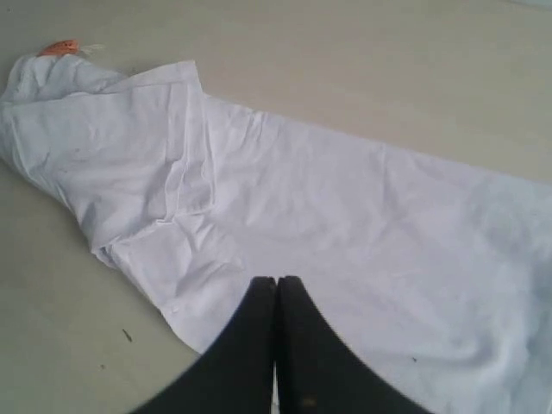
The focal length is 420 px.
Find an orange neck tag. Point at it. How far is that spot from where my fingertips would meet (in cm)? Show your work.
Where the fingertips would meet: pixel (272, 301), depth ~ 12.0 cm
Orange neck tag: pixel (60, 47), depth ~ 53.8 cm
Forward = object depth - fingertip depth = 53.8 - 12.0 = 41.8 cm
Right of the fingertips ~ -26.7 cm
Down from the fingertips ~ -20.9 cm
Distance = sqrt(forward**2 + right**2 + down**2) = sqrt(41.8**2 + (-26.7)**2 + (-20.9)**2) = 53.8 cm
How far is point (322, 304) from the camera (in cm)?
35.7
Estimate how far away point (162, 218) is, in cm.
40.1
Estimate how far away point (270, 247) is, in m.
0.39
